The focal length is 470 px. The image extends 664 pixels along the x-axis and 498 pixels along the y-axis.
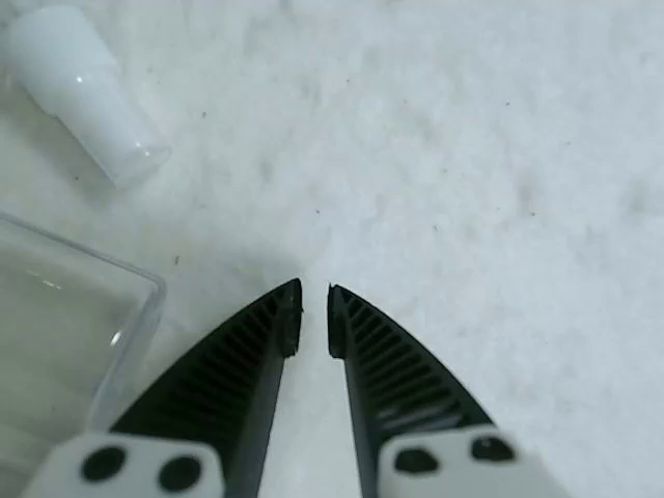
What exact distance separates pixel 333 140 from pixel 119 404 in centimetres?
10.9

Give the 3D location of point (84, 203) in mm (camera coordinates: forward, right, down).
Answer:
(147, -81, -14)

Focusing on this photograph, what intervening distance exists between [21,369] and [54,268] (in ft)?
0.105

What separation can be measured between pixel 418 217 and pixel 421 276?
0.021 meters

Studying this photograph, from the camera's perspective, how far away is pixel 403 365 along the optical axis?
103 mm

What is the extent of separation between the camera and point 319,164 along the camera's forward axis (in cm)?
15.9

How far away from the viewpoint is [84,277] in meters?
0.145

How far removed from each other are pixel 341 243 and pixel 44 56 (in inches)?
4.01

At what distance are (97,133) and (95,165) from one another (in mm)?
17

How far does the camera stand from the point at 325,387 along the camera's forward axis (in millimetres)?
157

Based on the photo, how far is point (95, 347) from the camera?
145 millimetres

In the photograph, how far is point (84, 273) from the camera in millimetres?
145

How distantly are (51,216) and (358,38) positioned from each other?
0.116m

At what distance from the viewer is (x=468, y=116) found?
0.167 m

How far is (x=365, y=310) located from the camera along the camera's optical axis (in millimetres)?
125

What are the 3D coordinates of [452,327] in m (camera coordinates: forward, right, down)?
(0.164, 0.038, 0.027)

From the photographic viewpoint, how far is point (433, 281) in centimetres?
16.3

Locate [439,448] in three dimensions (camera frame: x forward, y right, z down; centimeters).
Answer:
(8.0, 1.6, 3.4)
